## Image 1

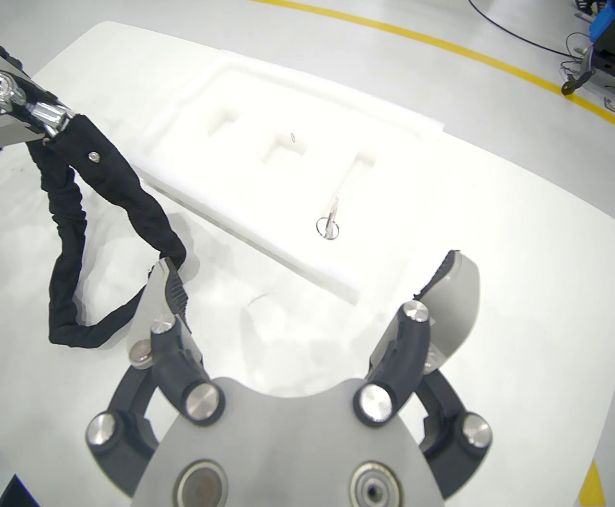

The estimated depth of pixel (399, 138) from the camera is 23.7 centimeters.
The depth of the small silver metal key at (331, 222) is 17.1 centimeters.
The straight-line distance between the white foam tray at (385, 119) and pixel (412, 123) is 2.9 centimeters.
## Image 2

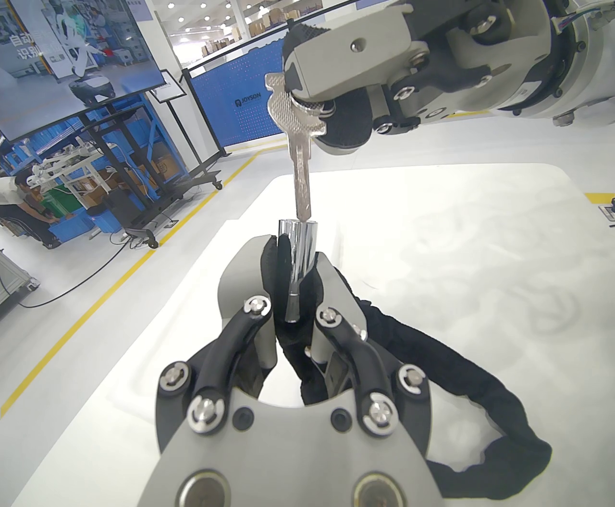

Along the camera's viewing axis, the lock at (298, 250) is 11.1 centimeters out.
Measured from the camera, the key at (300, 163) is 10.6 centimeters away.
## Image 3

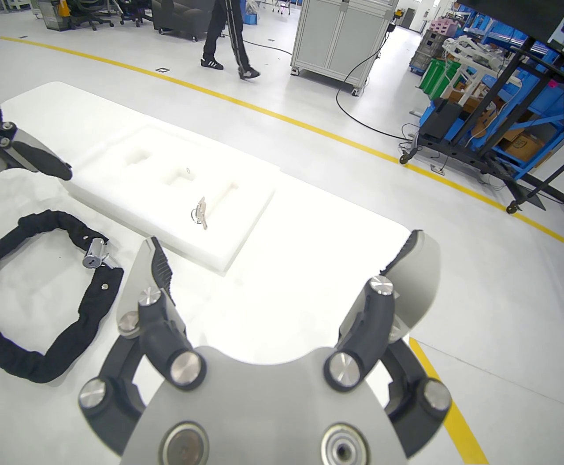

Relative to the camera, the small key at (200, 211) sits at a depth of 26.0 centimeters.
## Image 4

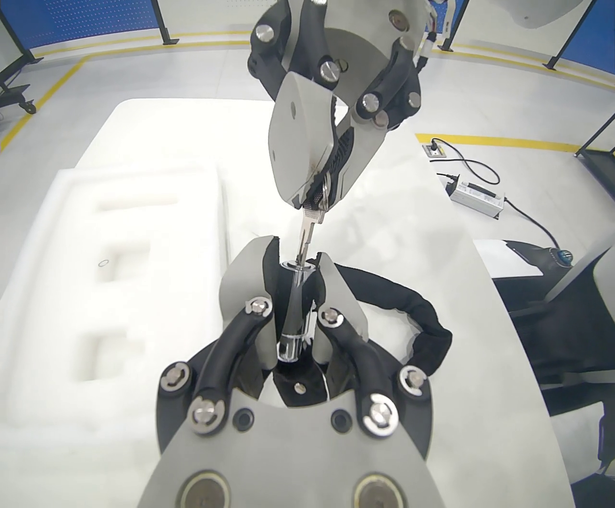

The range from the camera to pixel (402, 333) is 24.9 centimeters.
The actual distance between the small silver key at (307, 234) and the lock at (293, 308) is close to 3.6 centimeters.
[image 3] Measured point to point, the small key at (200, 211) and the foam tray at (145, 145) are 22.7 centimeters apart.
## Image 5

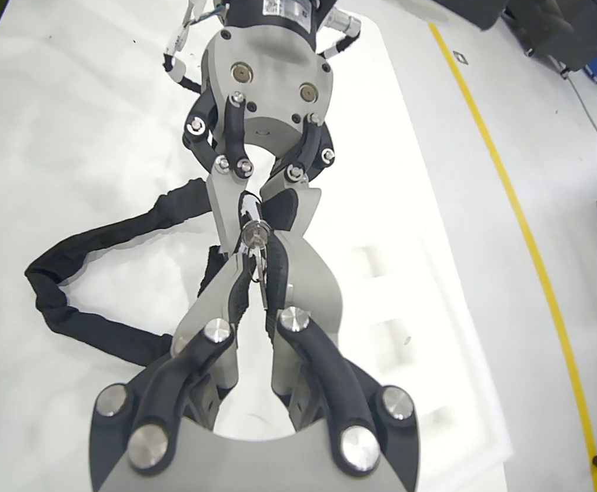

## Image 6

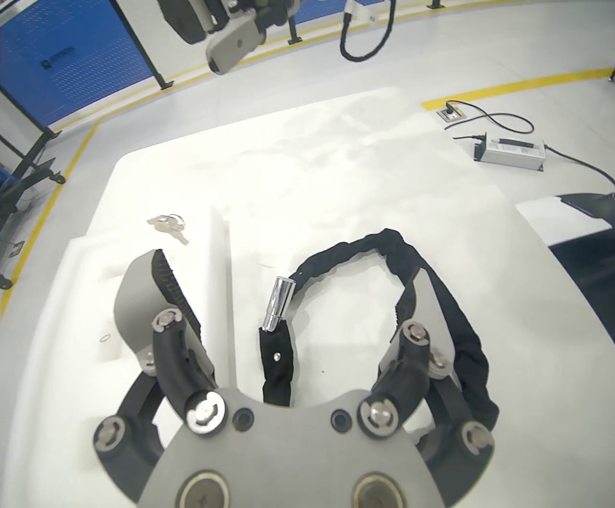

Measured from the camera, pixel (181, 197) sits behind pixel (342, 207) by 6.4 centimeters.
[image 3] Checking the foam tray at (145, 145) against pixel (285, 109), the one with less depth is the foam tray at (145, 145).
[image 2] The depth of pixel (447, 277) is 27.5 centimeters.
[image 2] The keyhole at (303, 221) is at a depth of 11.1 centimeters.
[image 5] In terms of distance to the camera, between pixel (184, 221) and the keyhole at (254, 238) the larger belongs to pixel (184, 221).
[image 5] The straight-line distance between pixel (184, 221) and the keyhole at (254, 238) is 18.4 centimeters.
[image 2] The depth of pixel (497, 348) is 20.5 centimeters.
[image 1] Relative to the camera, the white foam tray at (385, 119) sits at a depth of 24.3 centimeters.
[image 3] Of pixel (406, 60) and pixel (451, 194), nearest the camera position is pixel (451, 194).
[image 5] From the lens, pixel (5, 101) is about 25.0 centimeters away.
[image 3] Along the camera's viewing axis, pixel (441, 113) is 162.2 centimeters out.
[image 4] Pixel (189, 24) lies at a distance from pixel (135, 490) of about 325.4 centimeters.
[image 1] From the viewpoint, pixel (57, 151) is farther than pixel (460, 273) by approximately 7.4 centimeters.
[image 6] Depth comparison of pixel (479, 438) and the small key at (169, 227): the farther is the small key at (169, 227).
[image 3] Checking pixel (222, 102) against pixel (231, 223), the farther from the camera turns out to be pixel (222, 102).
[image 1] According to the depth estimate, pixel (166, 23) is 160.0 centimeters from the camera.
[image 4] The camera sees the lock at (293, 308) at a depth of 10.4 centimeters.
